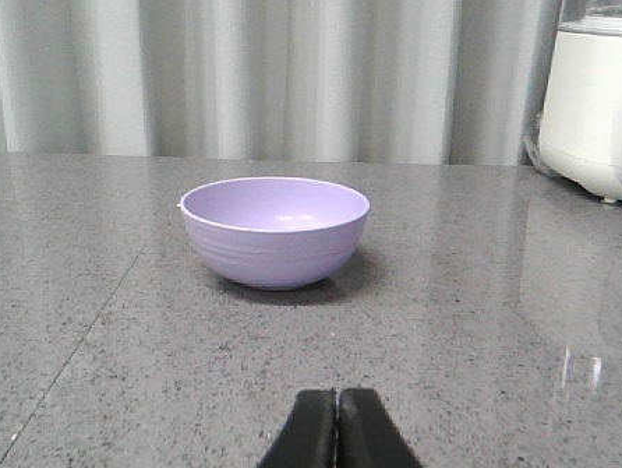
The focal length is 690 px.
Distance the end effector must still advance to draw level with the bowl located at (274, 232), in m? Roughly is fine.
Roughly 0.31m.
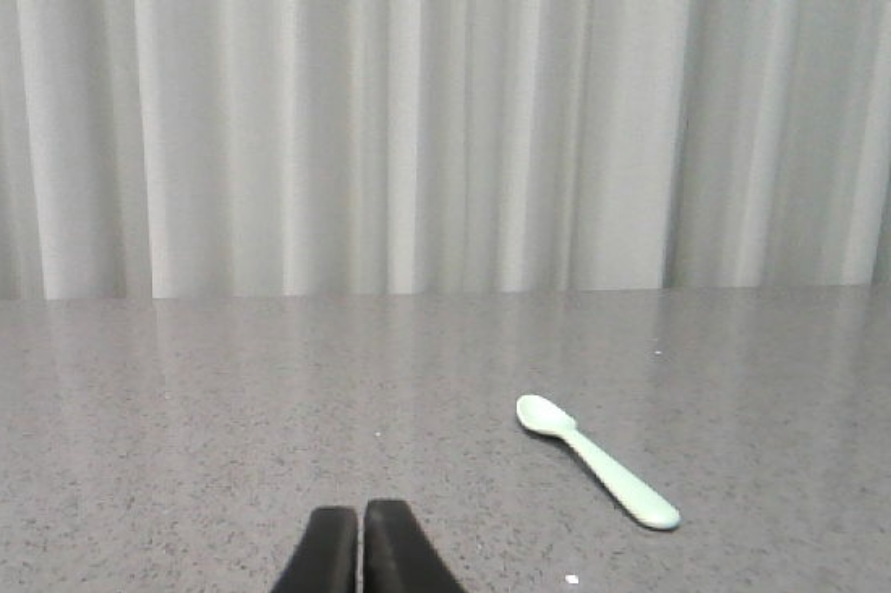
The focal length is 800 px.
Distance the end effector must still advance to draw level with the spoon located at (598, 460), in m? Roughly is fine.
Roughly 0.29m.
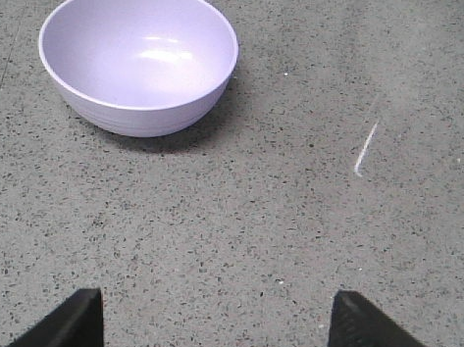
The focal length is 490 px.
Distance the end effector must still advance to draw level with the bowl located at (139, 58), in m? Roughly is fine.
Roughly 0.30m.
